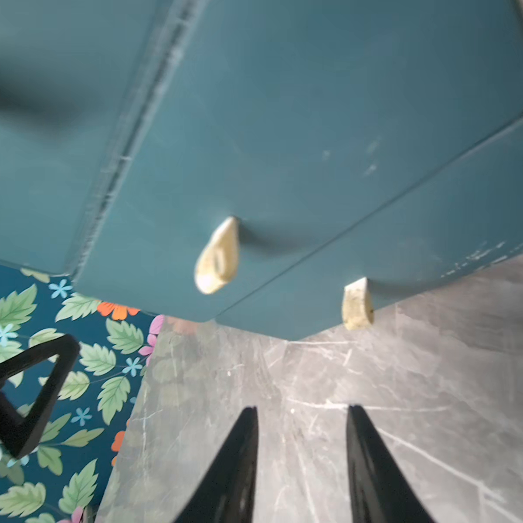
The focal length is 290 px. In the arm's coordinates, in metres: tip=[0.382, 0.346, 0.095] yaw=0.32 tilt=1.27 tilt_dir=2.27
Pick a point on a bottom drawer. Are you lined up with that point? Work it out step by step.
Bottom drawer: pixel (451, 216)
Spot straight below the gripper: (419, 444)
Offset right in the image ≈ 0.060 m
Offset up in the image ≈ 0.059 m
Image right, in the arm's axes = (cos(yaw), sin(yaw)) = (cos(0.32), sin(0.32)) = (0.949, 0.315)
Image up, in the arm's axes = (-sin(yaw), cos(yaw)) = (-0.315, 0.949)
Move = offset right * image right + offset up * image up = 0.060 * (0.949, 0.315) + 0.059 * (-0.315, 0.949) = (0.038, 0.075) m
New position = tip + move = (0.382, 0.346) + (0.038, 0.075) = (0.420, 0.421) m
Length of the move = sqrt(0.038^2 + 0.075^2) = 0.084 m
Lined up (within 0.02 m)? 0.084 >= 0.02, so no
